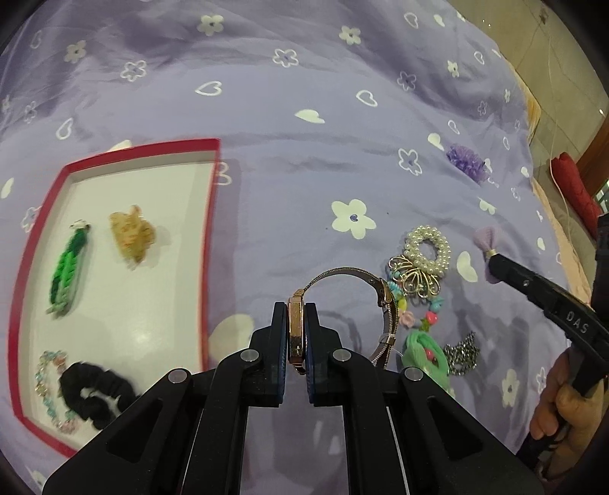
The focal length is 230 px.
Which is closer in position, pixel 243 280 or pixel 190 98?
pixel 243 280

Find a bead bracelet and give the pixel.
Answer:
[46, 381]

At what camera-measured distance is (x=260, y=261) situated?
0.177 m

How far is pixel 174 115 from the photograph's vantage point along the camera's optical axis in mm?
229

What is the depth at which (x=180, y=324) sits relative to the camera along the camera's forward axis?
0.476 feet

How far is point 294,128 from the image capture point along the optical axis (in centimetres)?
24.7

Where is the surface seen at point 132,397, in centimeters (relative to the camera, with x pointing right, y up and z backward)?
(-10.4, -9.4, -10.3)

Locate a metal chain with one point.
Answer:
(463, 354)

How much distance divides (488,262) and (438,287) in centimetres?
5.2

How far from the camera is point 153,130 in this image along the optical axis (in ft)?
0.724

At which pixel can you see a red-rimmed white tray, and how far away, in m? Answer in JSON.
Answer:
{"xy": [207, 213], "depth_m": 0.162}

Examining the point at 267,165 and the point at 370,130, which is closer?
the point at 267,165

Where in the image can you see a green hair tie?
(424, 354)

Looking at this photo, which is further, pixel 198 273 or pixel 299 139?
pixel 299 139

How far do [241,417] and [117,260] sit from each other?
0.174m

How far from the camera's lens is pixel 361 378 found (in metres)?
0.066

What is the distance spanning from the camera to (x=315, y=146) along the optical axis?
0.240 m

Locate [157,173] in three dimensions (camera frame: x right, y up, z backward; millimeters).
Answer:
(-141, 80, -205)

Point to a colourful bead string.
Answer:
[415, 316]

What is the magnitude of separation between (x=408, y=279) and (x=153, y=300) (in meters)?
0.204

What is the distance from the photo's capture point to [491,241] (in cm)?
14.8

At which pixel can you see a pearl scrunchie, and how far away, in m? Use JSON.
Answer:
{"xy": [426, 248], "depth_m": 0.208}

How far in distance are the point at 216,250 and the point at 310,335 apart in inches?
4.42
